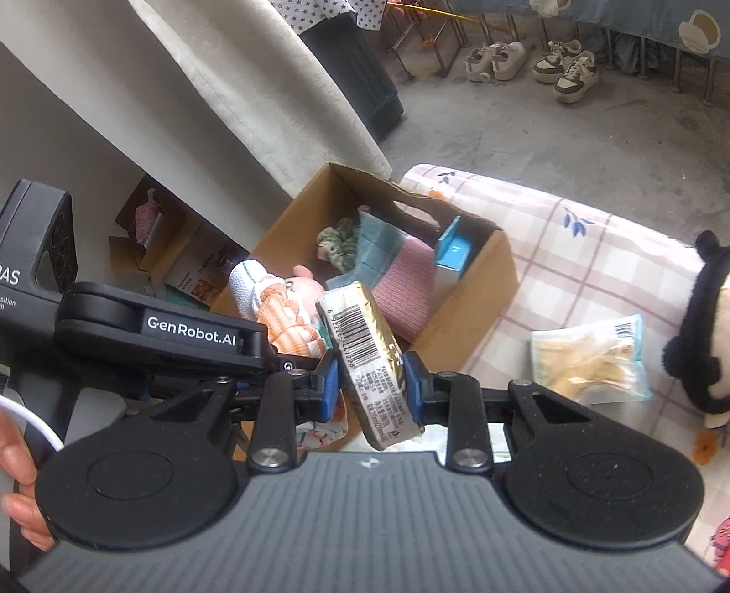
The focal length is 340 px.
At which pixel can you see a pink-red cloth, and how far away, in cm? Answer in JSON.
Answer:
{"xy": [406, 283], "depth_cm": 45.0}

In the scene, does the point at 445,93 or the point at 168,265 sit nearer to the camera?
the point at 168,265

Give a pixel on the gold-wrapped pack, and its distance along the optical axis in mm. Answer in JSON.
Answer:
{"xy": [365, 361], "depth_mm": 121}

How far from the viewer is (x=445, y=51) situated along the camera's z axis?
4.638 feet

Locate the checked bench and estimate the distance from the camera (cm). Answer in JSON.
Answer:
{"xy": [589, 256], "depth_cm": 38.9}

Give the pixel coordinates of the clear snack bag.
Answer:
(593, 361)

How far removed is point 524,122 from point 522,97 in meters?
0.162

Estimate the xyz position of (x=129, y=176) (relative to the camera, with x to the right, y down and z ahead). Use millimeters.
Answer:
(-1070, -471, 1193)

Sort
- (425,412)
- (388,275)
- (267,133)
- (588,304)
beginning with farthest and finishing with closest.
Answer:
(267,133) > (388,275) > (588,304) > (425,412)

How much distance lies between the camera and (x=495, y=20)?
1237 mm

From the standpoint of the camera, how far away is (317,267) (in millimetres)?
547

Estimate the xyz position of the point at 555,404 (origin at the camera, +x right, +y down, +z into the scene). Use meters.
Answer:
(0.048, 0.032, 0.077)

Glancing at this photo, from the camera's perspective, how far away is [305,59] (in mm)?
769

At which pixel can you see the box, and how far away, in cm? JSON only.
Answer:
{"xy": [470, 310], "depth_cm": 34.3}

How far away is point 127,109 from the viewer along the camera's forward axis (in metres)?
0.628

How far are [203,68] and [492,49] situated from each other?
123.1 centimetres

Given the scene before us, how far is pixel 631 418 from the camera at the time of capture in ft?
0.900

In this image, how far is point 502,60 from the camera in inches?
46.88

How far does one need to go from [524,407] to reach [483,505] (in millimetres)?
38

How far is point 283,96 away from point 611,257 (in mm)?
855

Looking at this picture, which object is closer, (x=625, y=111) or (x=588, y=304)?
(x=588, y=304)

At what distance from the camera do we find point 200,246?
3.869 ft
